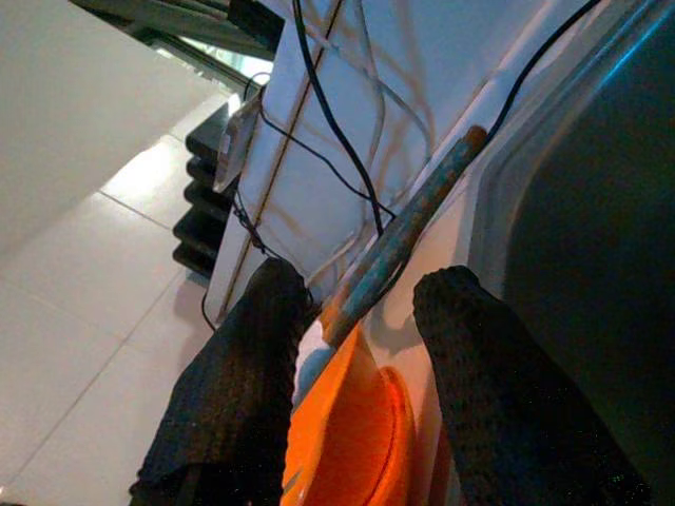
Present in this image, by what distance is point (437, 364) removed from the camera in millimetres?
87

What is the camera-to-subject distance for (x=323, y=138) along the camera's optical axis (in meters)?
0.48

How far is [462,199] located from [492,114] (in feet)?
0.28

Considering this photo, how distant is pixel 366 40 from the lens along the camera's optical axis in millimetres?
338

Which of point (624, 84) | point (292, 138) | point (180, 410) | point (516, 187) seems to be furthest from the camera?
point (292, 138)

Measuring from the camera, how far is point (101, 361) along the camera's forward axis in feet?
2.69

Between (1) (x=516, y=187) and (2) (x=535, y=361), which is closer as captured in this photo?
(2) (x=535, y=361)

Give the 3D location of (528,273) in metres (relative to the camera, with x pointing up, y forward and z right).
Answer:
(-0.020, 0.267, 0.123)

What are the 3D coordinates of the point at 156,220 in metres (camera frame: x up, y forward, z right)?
(0.054, 1.010, -0.440)

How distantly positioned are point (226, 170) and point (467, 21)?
29.7 centimetres

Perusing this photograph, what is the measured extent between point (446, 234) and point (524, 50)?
175 mm

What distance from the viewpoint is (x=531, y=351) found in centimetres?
7.1

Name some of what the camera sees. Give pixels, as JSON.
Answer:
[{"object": "chopsticks", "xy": [406, 237]}]

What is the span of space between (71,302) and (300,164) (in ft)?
2.12

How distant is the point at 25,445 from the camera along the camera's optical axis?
0.71m

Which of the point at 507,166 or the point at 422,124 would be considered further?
the point at 422,124

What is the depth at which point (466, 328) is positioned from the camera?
0.258ft

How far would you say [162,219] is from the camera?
3.334 feet
